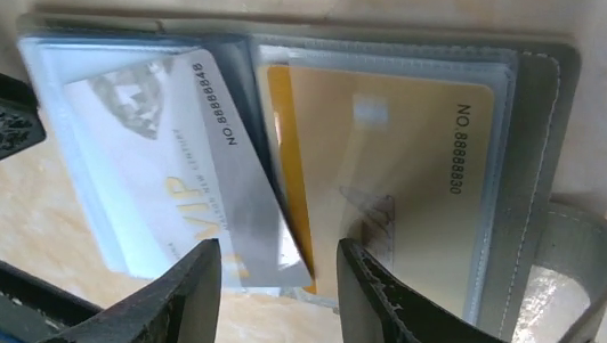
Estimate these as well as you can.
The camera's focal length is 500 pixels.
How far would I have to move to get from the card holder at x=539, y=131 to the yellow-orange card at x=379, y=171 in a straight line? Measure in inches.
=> 1.5
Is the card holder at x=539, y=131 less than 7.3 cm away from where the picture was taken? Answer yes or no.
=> No.
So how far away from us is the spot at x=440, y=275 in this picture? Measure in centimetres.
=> 14.4
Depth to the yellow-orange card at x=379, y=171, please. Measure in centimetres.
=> 13.0
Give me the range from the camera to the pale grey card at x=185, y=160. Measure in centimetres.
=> 14.7
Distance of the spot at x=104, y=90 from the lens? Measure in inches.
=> 5.6
